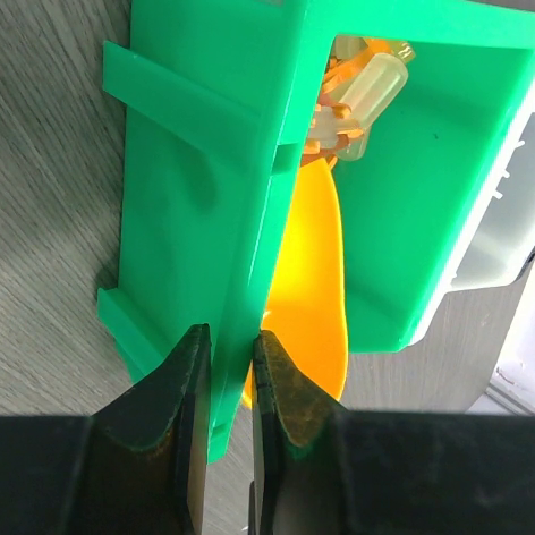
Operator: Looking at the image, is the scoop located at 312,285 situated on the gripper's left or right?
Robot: right
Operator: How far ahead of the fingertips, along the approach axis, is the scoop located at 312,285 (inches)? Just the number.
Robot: 1.6
